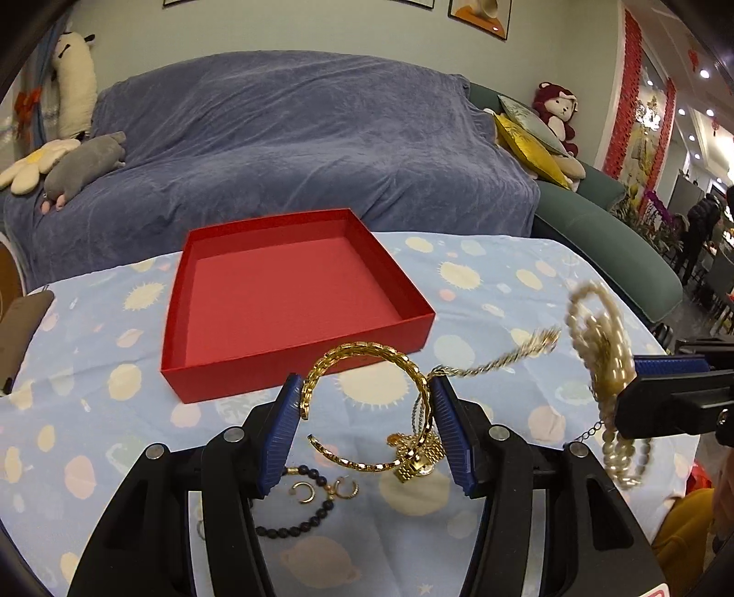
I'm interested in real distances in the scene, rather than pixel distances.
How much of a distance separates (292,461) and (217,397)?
0.285 feet

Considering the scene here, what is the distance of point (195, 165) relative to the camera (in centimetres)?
73.9

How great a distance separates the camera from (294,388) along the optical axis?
4.20 inches

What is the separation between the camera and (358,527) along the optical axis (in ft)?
0.505

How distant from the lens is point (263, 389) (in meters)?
0.227

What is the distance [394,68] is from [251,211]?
1.135 m

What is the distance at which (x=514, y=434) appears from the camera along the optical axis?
72 mm

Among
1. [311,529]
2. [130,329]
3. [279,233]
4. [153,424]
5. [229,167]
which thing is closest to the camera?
[311,529]

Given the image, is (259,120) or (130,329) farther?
(259,120)

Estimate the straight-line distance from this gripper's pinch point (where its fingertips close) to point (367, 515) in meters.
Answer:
0.115

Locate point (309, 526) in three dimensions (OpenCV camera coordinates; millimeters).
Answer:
(-40, 148, 148)

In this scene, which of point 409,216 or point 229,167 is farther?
point 409,216

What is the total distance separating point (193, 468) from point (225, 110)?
1.260m

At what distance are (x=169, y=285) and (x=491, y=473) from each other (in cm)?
39.4

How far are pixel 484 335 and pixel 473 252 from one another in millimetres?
204

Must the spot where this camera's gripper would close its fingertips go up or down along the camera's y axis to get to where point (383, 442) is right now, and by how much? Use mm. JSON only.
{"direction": "down", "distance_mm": 71}

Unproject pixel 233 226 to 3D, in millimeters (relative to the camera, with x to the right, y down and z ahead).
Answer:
(-186, -114, 350)

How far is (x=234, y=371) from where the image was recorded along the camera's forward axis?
7.81 inches

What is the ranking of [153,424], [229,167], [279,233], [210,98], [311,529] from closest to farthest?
[311,529] → [153,424] → [279,233] → [229,167] → [210,98]

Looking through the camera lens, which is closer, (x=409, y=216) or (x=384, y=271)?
(x=384, y=271)

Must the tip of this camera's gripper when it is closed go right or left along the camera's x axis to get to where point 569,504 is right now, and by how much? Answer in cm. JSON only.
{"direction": "right", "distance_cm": 5.0}

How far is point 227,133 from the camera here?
86.3 cm

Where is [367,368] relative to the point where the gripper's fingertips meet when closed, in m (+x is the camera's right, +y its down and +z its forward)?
(-0.001, 0.021, 0.131)

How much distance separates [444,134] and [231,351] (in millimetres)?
1305

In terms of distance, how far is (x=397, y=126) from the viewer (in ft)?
3.528

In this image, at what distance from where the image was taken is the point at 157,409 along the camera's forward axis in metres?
0.190

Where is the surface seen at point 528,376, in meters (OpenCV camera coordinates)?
(0.176, 0.074, 0.272)
